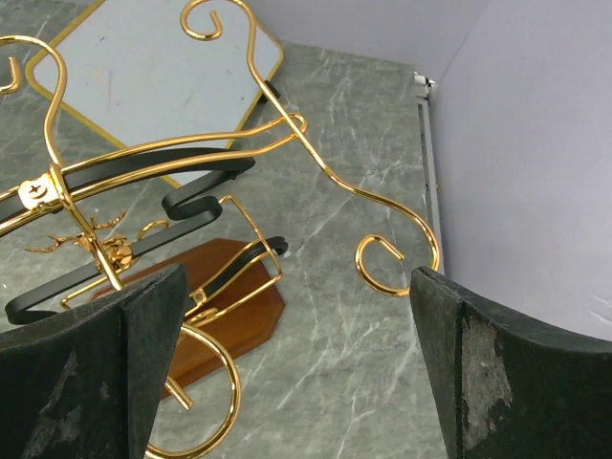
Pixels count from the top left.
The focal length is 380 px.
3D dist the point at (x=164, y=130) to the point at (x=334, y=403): 37.1 cm
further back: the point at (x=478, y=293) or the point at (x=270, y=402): The point at (x=478, y=293)
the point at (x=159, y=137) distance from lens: 44.0 cm
